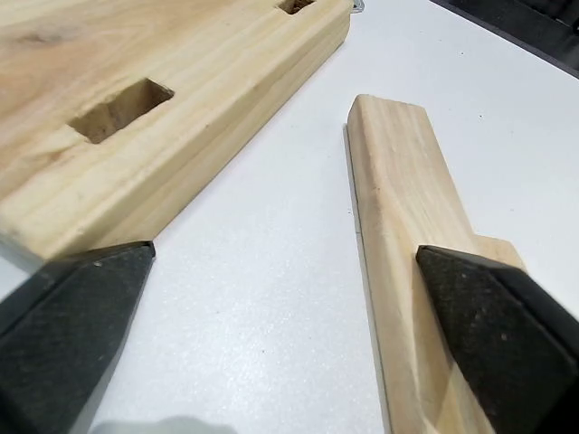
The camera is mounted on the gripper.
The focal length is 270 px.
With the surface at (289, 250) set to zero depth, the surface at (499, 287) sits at -5 centimeters.
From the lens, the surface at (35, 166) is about 8 centimeters away.
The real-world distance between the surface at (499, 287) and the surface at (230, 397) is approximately 8 centimeters.
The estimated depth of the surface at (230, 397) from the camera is 8 centimeters.
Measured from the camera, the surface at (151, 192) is 9 centimeters away.
